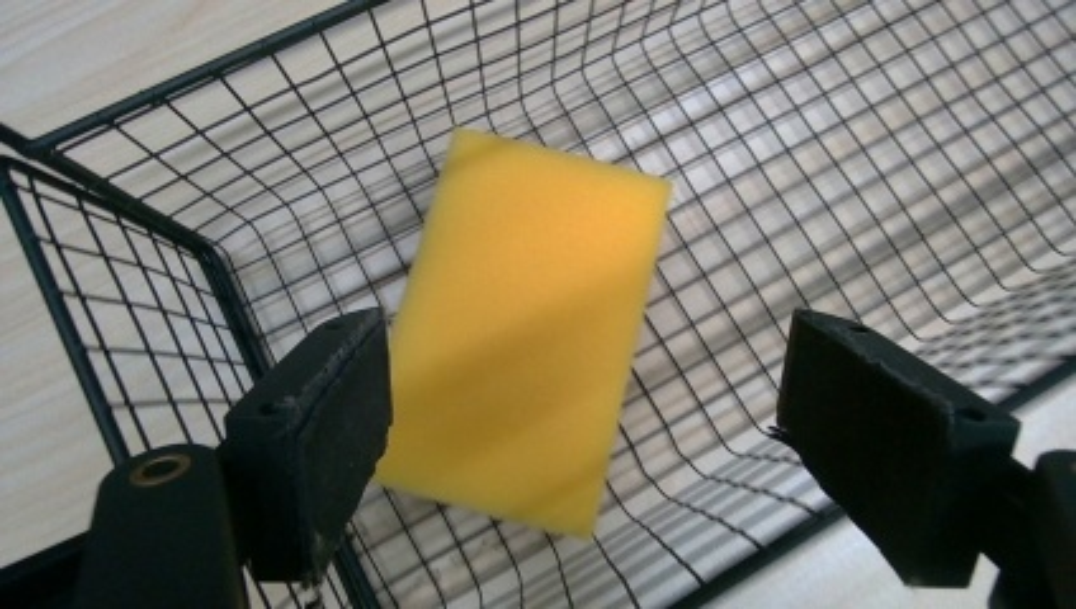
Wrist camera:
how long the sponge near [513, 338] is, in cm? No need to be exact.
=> Around 11 centimeters, longest side.
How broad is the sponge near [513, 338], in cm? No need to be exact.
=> Best guess: 7 centimeters.
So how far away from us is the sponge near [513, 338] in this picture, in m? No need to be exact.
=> Its depth is about 0.16 meters.
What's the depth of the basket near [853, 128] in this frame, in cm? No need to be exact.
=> About 21 centimeters from the camera.
